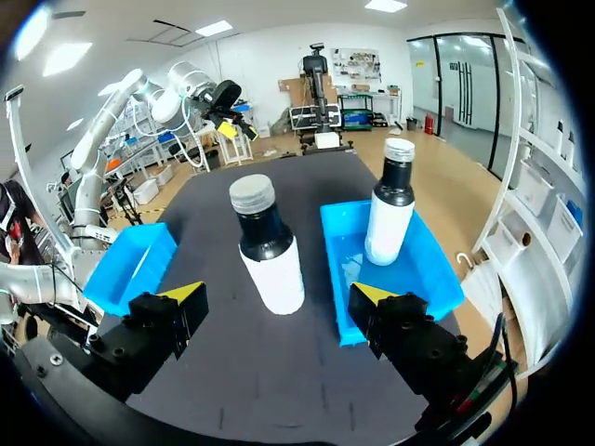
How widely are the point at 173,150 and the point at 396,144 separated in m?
2.73

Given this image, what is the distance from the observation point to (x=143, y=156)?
11.903ft

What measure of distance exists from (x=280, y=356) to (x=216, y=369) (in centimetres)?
9.6

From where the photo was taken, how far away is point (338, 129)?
3.38 meters

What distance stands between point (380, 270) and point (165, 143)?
4832 mm

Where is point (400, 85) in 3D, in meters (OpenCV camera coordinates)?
(2.595, -3.035, 3.165)

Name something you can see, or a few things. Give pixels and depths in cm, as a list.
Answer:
- standing bottle (270, 251): 19.2 cm

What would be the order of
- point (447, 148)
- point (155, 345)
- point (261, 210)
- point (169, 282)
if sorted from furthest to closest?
point (447, 148) > point (169, 282) > point (261, 210) > point (155, 345)

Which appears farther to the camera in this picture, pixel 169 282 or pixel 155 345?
pixel 169 282

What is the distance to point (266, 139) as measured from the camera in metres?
3.68

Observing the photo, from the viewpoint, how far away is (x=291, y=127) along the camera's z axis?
12.363ft

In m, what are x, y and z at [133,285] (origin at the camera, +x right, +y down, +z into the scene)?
(-0.267, 0.119, 0.250)

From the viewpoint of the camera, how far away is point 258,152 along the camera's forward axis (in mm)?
3104

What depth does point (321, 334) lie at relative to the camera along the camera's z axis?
233 millimetres

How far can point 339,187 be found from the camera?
51.8cm

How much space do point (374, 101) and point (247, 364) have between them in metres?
4.72

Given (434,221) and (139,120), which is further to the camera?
(139,120)

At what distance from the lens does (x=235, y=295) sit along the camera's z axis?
0.998 ft
